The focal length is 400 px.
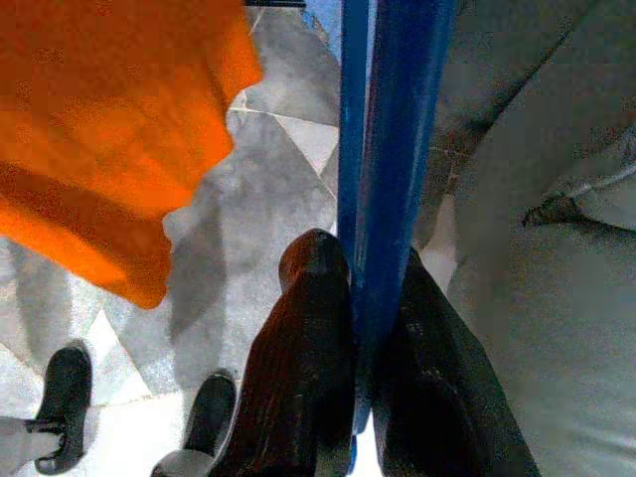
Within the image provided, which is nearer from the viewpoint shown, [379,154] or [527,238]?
[379,154]

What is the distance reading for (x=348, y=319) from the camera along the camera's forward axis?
68 mm

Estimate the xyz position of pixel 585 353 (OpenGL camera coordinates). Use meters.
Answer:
(0.204, -0.094, -0.304)

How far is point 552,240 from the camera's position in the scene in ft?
1.199

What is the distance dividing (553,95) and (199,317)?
0.595 metres

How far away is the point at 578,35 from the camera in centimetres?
39.5

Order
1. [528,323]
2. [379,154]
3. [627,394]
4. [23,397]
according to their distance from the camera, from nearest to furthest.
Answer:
[379,154], [627,394], [528,323], [23,397]

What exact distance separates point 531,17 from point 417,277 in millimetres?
533

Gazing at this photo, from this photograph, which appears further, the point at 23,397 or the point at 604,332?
the point at 23,397

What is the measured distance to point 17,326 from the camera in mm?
661

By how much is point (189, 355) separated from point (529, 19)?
0.683 m

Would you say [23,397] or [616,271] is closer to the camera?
[616,271]

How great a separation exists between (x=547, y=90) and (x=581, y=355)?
0.290 metres

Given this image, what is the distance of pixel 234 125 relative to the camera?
75.0 centimetres

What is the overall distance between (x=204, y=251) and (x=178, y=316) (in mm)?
117

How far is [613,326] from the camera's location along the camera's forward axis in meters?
0.289

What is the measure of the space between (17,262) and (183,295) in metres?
0.288

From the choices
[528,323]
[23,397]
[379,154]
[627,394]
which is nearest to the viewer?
[379,154]

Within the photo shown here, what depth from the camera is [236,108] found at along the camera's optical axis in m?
0.756

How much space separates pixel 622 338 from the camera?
0.284 metres

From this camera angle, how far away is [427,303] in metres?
0.067

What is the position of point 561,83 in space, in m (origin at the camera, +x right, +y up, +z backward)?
(0.253, 0.152, -0.414)

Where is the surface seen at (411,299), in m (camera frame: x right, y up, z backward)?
(0.016, -0.012, -0.068)
